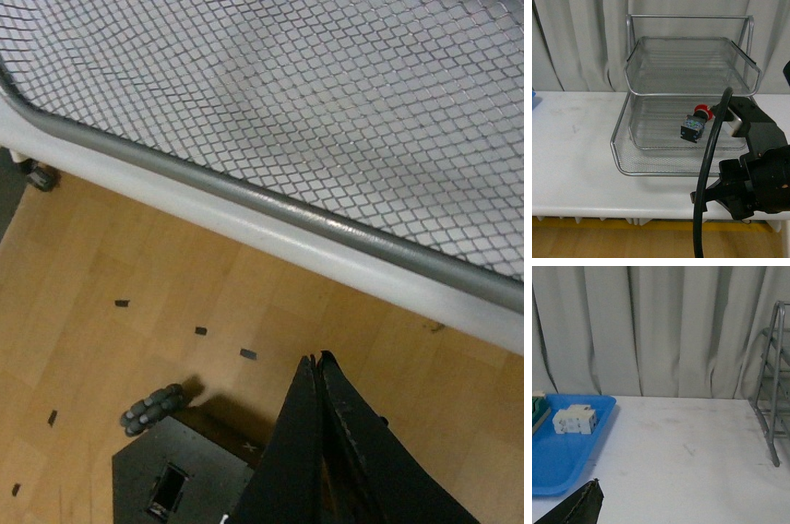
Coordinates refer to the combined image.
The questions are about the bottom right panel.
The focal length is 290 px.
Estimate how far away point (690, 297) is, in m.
0.585
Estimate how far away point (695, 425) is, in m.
0.634
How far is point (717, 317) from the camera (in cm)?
62.4
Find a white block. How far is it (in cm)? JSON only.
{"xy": [574, 420], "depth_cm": 56.6}
